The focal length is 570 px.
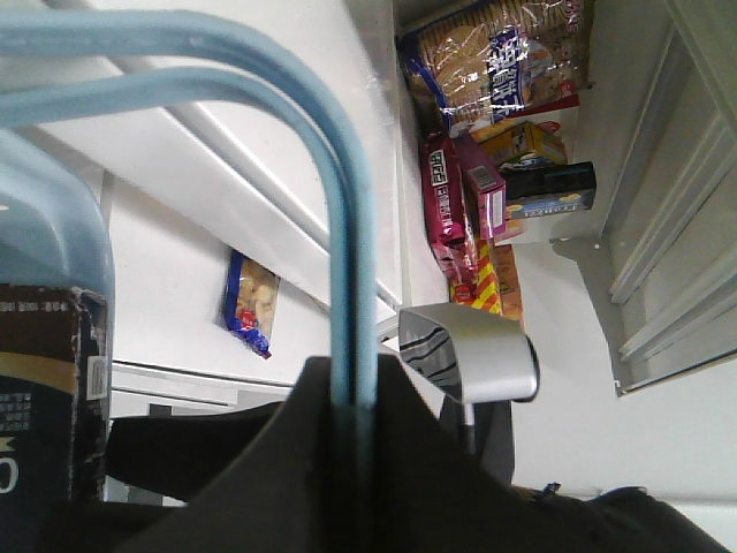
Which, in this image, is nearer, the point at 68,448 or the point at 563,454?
the point at 68,448

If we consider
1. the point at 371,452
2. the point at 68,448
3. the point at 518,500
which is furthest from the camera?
the point at 68,448

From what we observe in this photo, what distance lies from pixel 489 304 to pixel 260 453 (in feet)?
2.13

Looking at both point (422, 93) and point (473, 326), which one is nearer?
point (473, 326)

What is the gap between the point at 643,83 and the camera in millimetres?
669

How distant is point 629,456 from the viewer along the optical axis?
1.31 metres

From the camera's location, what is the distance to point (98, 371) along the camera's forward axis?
227mm

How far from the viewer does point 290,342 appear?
102.3 cm

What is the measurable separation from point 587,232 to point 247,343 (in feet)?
2.66

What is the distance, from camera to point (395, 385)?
0.10 metres

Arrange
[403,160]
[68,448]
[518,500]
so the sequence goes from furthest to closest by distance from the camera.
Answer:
1. [403,160]
2. [68,448]
3. [518,500]

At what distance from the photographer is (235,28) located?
0.09m

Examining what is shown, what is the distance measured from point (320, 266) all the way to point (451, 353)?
4.79 inches

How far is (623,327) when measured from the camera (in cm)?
123.1

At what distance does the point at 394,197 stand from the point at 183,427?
30.7 cm

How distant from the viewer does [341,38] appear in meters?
0.40

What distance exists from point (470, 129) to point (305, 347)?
592mm

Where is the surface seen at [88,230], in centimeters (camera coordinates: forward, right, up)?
(24.2, -11.4, 1.0)

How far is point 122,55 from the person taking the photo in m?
0.15

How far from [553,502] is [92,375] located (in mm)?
206

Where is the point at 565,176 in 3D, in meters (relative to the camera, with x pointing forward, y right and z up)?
(0.760, 0.278, 0.104)

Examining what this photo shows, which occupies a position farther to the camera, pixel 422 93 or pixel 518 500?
pixel 422 93

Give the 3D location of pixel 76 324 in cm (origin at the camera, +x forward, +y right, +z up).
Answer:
(21.3, -10.5, -2.6)
